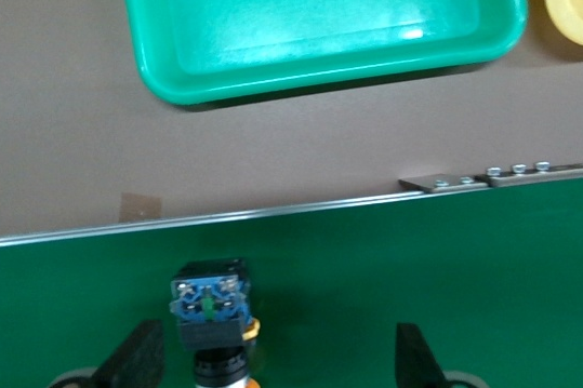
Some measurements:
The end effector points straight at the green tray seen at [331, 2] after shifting 0.03 m right and 0.17 m up.
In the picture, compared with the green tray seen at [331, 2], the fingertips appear lower.
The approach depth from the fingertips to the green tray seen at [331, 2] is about 0.14 m.
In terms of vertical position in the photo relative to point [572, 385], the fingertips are further up.
